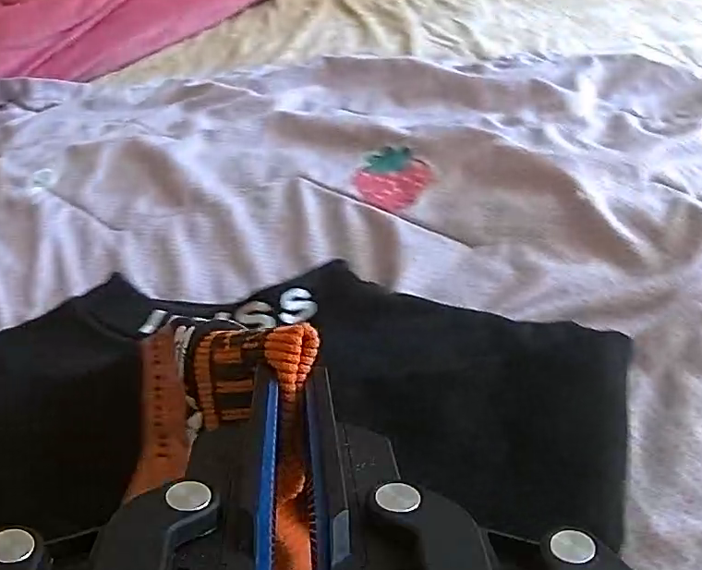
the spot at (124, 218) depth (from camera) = 39.1 centimeters
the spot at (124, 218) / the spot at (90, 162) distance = 9.7 centimeters
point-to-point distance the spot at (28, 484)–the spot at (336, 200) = 25.5 centimeters
